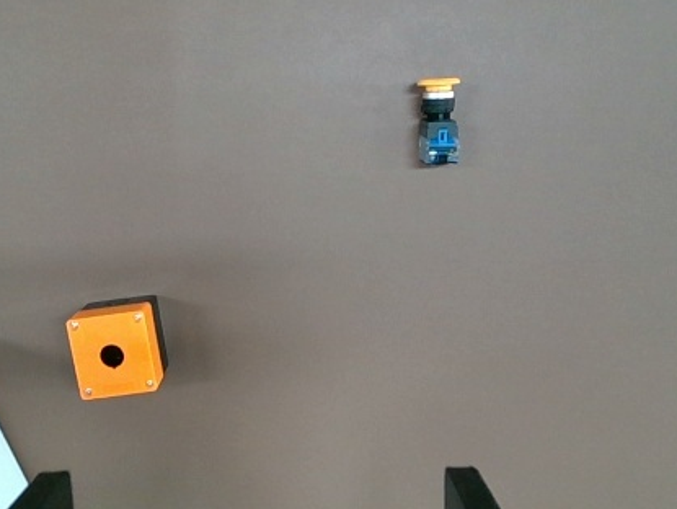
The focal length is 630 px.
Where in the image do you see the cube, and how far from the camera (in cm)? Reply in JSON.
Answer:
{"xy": [118, 353], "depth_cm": 57.3}

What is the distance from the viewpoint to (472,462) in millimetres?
680

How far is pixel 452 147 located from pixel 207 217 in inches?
9.50

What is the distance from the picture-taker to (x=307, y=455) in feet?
2.179

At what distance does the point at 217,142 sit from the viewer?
0.599 m

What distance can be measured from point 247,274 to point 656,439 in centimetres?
47.0

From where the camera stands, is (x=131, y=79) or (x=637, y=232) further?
(x=637, y=232)

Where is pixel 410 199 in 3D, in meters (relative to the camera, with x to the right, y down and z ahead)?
(0.069, -0.054, 0.624)

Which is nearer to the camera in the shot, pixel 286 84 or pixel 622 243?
pixel 286 84

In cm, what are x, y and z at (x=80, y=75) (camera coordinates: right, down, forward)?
(-24.3, -16.8, 57.8)

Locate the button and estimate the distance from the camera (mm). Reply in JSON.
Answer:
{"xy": [439, 123], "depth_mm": 584}

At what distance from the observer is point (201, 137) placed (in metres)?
0.597

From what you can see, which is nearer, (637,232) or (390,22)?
(390,22)

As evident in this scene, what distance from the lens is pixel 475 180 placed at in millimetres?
625

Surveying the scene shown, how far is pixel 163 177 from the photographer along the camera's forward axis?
601mm

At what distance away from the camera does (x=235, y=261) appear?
621 millimetres

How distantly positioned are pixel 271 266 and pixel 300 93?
0.170m

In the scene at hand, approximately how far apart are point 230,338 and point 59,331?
0.173 m

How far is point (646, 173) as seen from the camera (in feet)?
2.090
